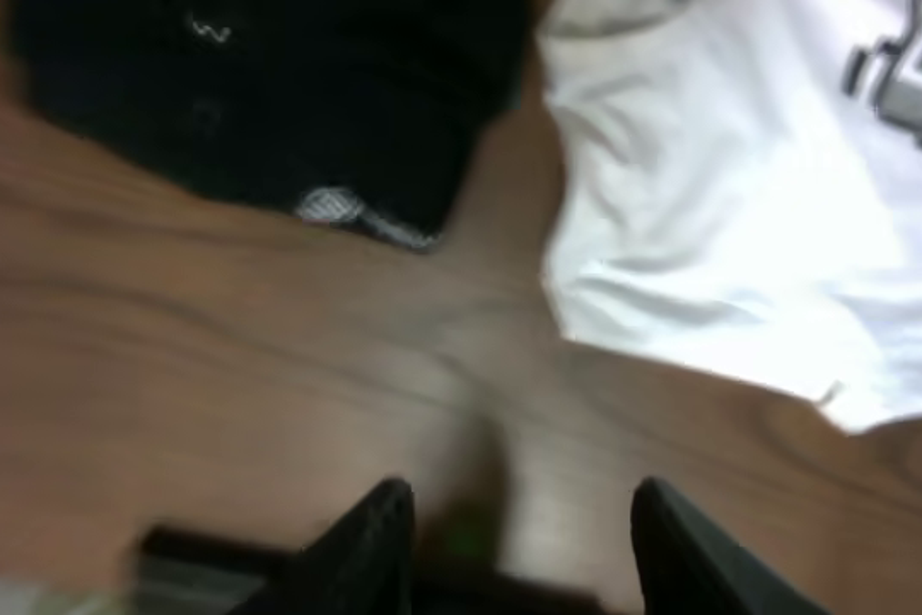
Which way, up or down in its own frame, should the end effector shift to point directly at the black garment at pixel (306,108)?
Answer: up
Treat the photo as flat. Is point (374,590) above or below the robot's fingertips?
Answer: below
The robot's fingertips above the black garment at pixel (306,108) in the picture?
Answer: no
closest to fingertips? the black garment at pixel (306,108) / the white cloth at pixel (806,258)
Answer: black garment
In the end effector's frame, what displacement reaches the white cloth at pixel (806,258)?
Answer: 160 mm to the right, 40 mm down and 223 mm forward
